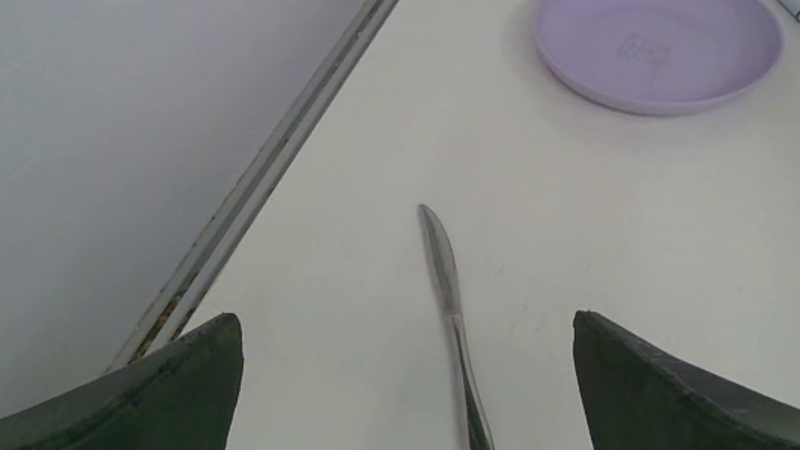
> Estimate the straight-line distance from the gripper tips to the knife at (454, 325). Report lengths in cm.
21.5 cm
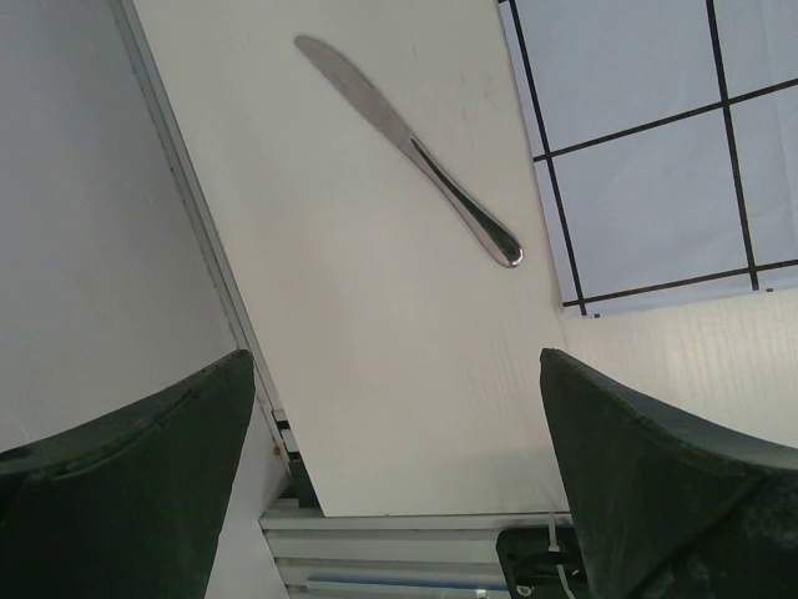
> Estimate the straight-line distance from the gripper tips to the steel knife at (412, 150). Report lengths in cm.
17.5 cm
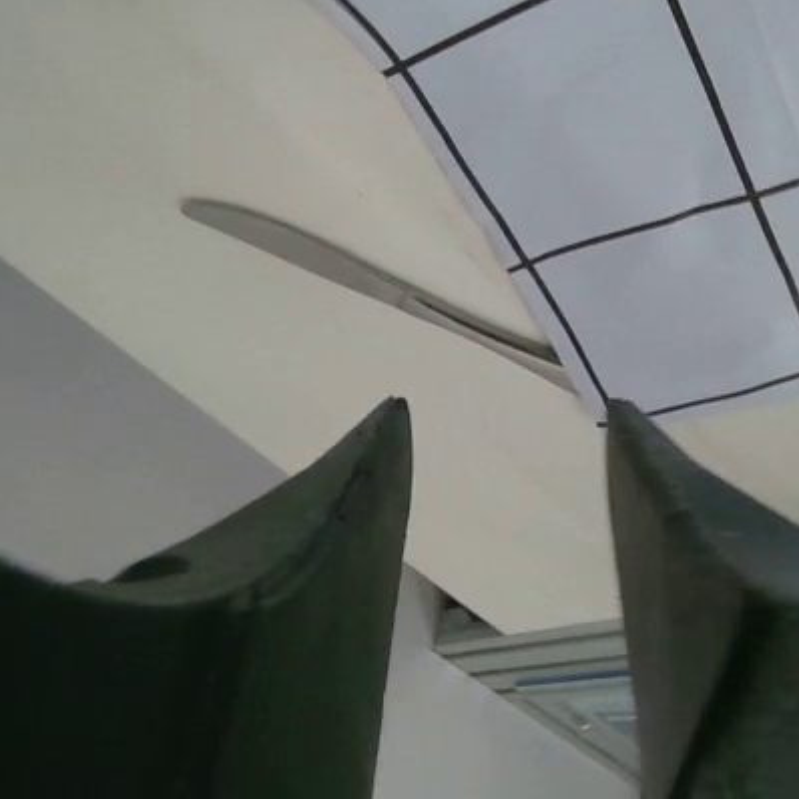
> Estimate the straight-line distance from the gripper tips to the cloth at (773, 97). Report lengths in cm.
13.5 cm
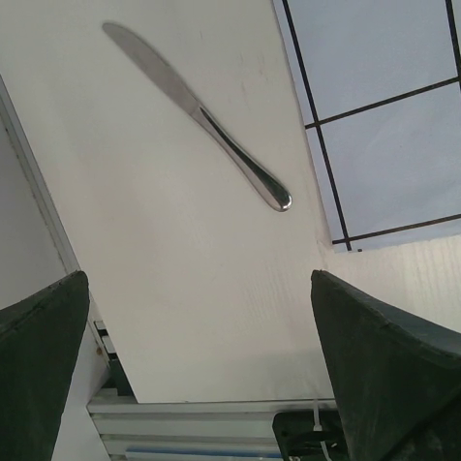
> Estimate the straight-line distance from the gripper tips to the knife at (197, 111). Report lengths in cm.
16.3 cm
